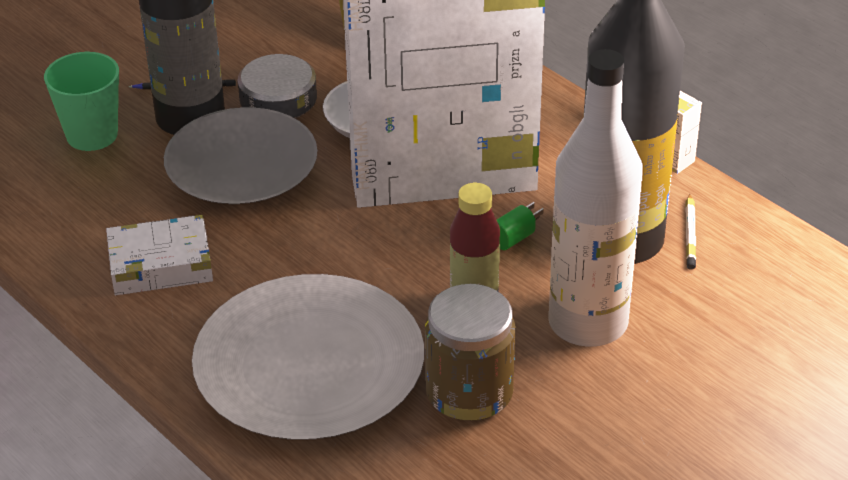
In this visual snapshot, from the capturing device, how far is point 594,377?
1620 millimetres

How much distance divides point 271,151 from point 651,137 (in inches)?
17.32

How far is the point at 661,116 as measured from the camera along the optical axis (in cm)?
162.2

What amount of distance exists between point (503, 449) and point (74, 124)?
60.9 centimetres

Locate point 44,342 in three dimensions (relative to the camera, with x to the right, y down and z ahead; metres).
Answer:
(-0.562, 0.152, 2.616)

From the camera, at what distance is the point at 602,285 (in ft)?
5.247

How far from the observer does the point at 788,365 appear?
162.9 cm

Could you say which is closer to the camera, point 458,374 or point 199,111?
point 458,374

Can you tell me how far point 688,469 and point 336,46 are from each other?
2.361 feet

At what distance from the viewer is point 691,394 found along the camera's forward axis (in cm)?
160.3

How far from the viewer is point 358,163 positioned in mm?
1765

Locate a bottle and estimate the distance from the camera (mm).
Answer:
(475, 239), 1607 mm

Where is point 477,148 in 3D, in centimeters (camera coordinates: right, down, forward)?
(5.4, -9.2, 177.3)

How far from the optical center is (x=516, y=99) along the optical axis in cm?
173.9

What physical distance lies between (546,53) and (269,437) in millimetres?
1698

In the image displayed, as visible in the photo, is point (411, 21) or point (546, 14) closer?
point (411, 21)

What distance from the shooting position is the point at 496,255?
5.354 ft

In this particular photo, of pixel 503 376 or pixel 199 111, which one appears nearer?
pixel 503 376

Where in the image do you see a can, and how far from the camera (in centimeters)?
(278, 85), 190.4 centimeters
